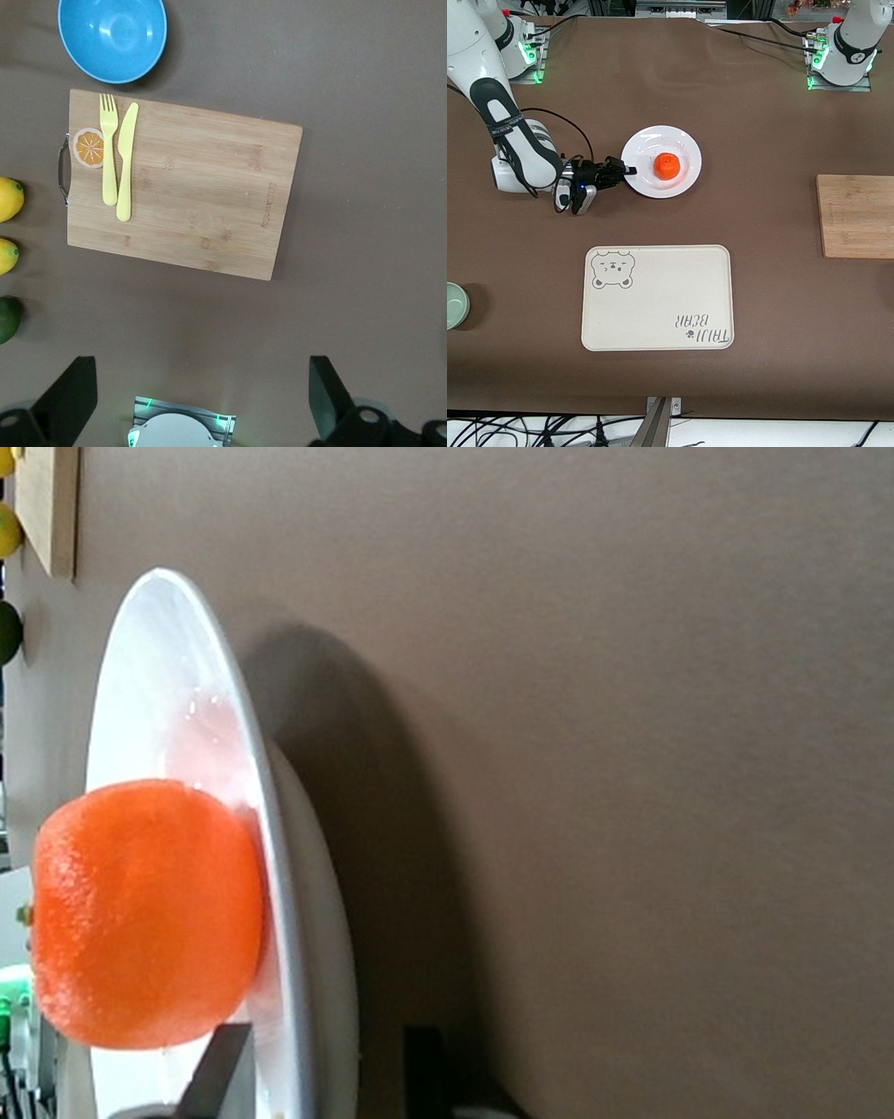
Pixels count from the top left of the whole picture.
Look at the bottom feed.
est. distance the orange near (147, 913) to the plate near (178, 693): 8 centimeters.
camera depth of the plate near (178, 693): 24 centimeters.
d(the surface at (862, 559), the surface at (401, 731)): 10 centimeters.
